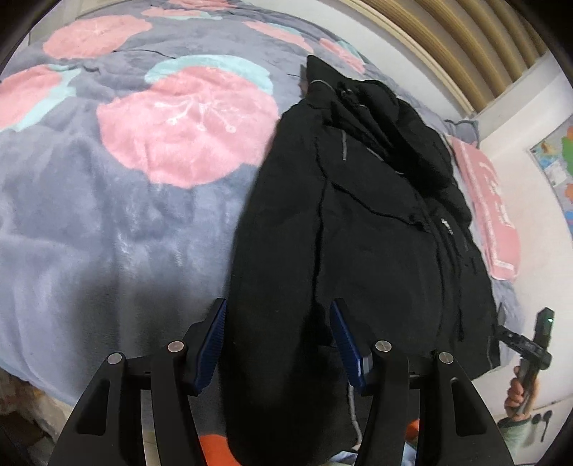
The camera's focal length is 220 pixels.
Question: How much distance separates the camera from the surface at (316,376)? Tell me briefly.
Answer: I'd say 10.6 centimeters.

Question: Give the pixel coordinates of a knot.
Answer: This photo doesn't show any knot.

Question: How far do you reckon the surface at (171,185) is from the surface at (286,158)? Tell me briefly.
Answer: Estimated: 9.2 centimeters.

